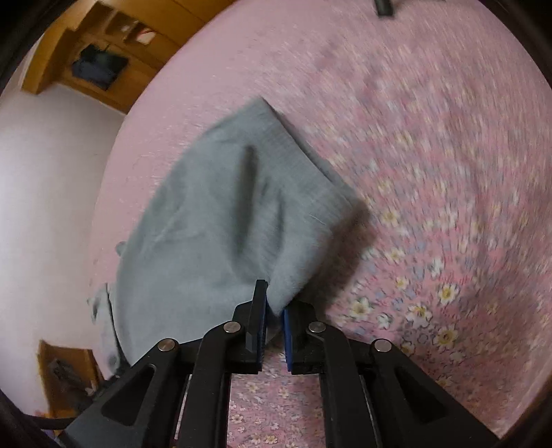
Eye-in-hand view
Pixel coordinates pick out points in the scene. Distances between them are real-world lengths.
dist the spot at pixel column 396, row 245 to the spot at pixel column 153, row 277: 20.6 cm
the spot at pixel column 153, row 277 depth (from camera): 18.3 cm
measured depth of the spot at pixel column 396, row 245: 8.4 cm
the spot at pixel column 161, row 270 depth from viewpoint: 17.6 cm
the spot at pixel column 304, row 360 observed depth: 6.3 cm
3D distance between the spot at pixel column 161, row 270 and the spot at pixel column 255, row 264: 11.4 cm
the spot at pixel column 333, row 307 camera range: 9.4 cm
